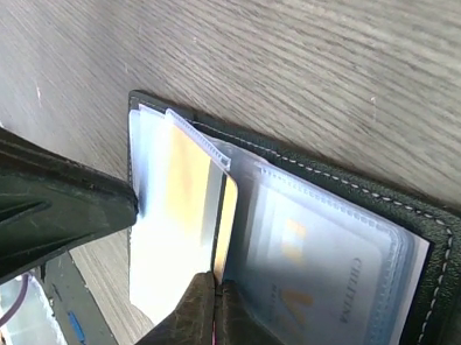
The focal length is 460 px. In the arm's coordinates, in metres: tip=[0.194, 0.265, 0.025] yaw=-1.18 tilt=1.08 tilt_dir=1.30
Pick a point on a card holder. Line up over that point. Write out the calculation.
Card holder: pixel (448, 233)
Spot straight below the gripper: (246, 277)
Error right in the picture ~ 0.070 m
Error up in the picture ~ 0.035 m
Picture right, in the arm's axes = (cos(yaw), sin(yaw)) = (cos(-1.18), sin(-1.18)) = (0.381, -0.925)
Picture up, in the arm's axes = (-sin(yaw), cos(yaw)) = (0.925, 0.381)
Move = error right * picture right + error up * picture up = 0.070 * (0.381, -0.925) + 0.035 * (0.925, 0.381) = (0.059, -0.051) m
New position = tip + move = (0.194, 0.265) + (0.059, -0.051) = (0.253, 0.214) m
Length of the move = sqrt(0.059**2 + (-0.051)**2) = 0.078 m
Lined up already (within 0.02 m)? 0.078 >= 0.02, so no
